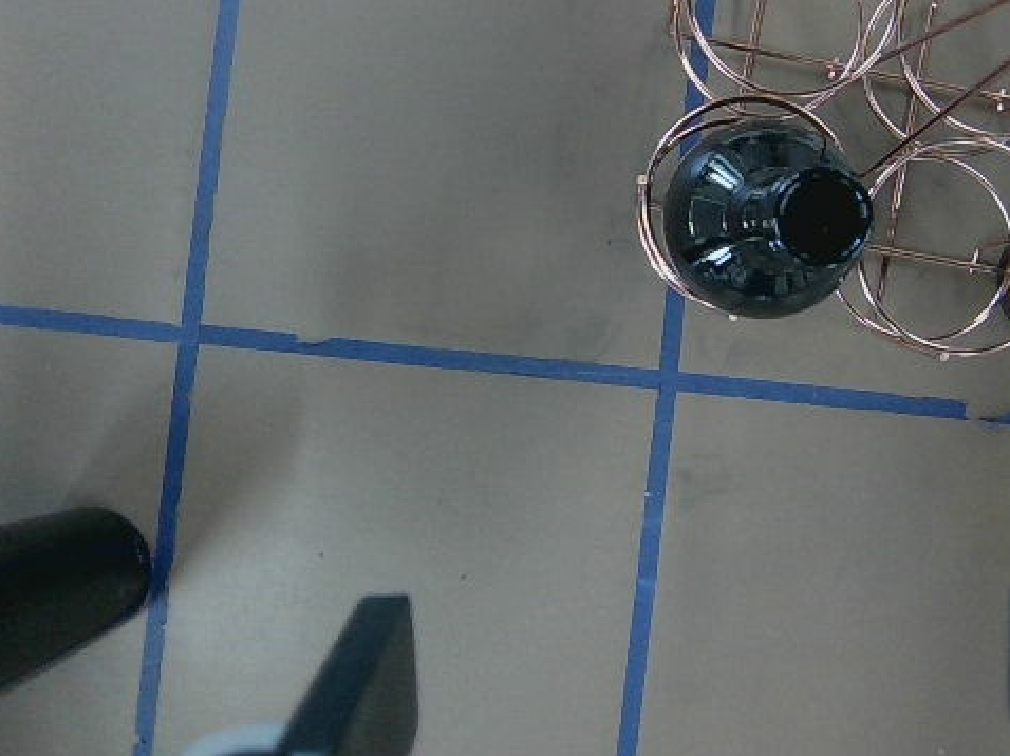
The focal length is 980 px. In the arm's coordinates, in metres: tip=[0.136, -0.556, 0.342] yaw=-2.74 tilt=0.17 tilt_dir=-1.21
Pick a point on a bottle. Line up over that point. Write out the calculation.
Bottle: pixel (765, 203)
Where the gripper would land: (655, 415)
Offset right in the picture ≈ 0.025 m
Offset up in the picture ≈ 0.079 m
Picture right, in the arm's axes = (cos(yaw), sin(yaw)) = (cos(-2.74), sin(-2.74)) = (-0.920, -0.391)
Picture up, in the arm's axes = (-sin(yaw), cos(yaw)) = (0.391, -0.920)
Move = offset right · picture right + offset up · picture up = 0.025 · (-0.920, -0.391) + 0.079 · (0.391, -0.920) = (0.008, -0.082) m
Goal = tip + move = (0.136, -0.556) + (0.008, -0.082) = (0.144, -0.638) m
Distance to move = √(0.008² + (-0.082)²) = 0.082 m
Lined up already (within 0.02 m)? 0.082 ≥ 0.02, so no
